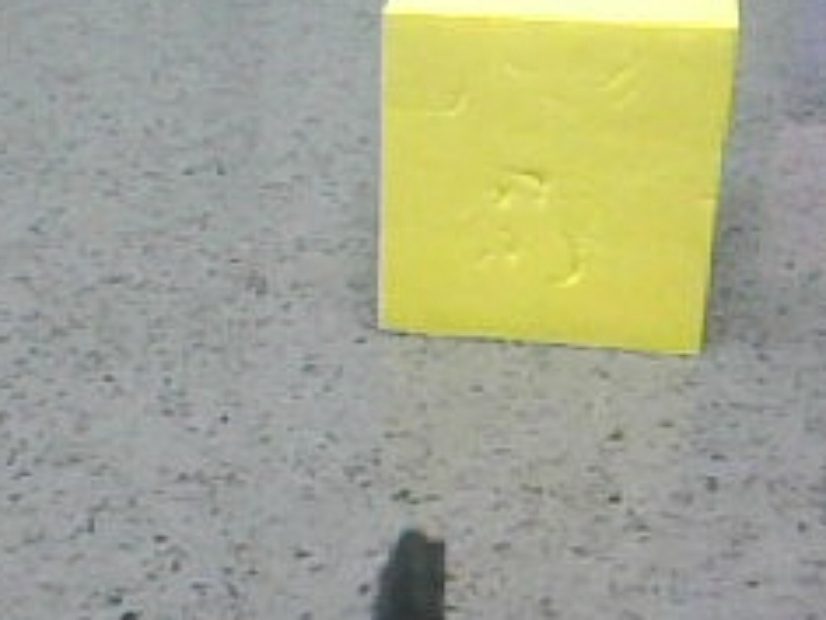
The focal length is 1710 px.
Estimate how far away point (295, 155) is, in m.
0.400
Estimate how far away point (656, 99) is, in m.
0.291
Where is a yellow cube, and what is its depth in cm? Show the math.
Pixel: (561, 61)
Edge pixels: (384, 130), (723, 146)
Apparent span = sqrt((723 - 384)^2 + (146 - 130)^2) = 339 px
True span: about 5.9 cm
Depth = focal length * true span / apparent span = 1710 * 5.9 / 339 = 29.8 cm
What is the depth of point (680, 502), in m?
0.270
